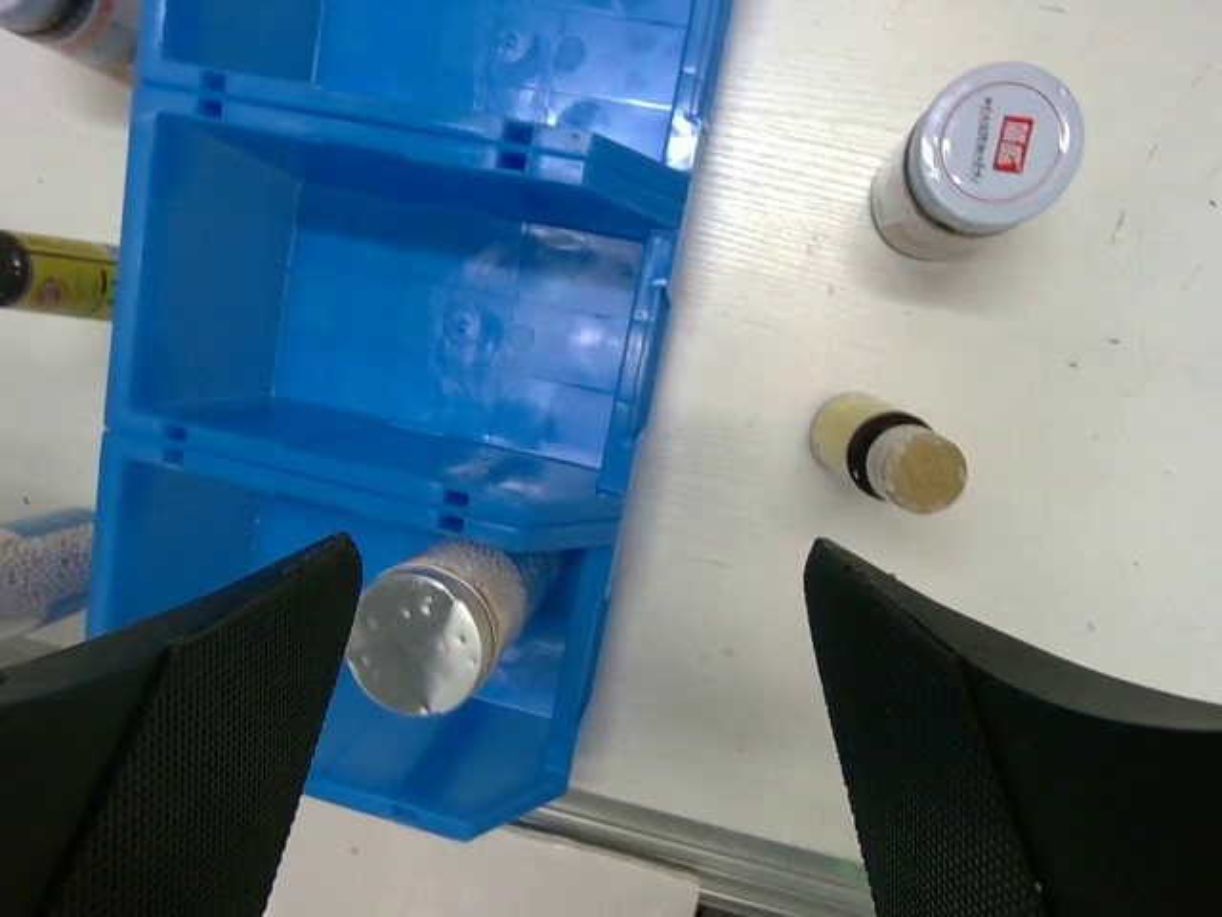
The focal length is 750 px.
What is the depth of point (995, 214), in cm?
29.0
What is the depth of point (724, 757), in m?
0.435
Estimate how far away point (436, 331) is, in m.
0.424
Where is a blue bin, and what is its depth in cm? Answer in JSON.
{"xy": [188, 520], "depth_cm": 39.0}
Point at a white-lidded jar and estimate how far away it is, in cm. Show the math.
Pixel: (990, 153)
Opposite edges: (872, 209), (1077, 106)
Apparent size = √((1077 - 872)² + (209 - 106)²) = 229 px
Real size ≈ 9.6 cm
Distance from the camera = focal length × real size / apparent size = 750 × 9.6 / 229 = 31.4 cm
